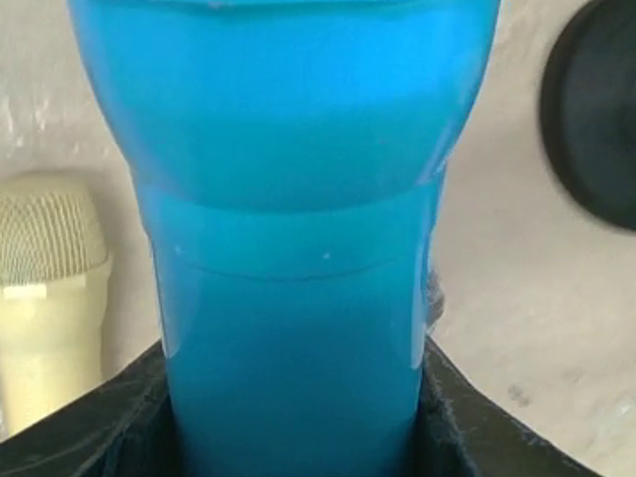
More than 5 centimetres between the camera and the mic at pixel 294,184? yep
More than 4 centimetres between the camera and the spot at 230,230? yep
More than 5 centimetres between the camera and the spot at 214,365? yep
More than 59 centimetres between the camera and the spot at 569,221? nope
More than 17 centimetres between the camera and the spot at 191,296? nope
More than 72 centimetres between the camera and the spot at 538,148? nope
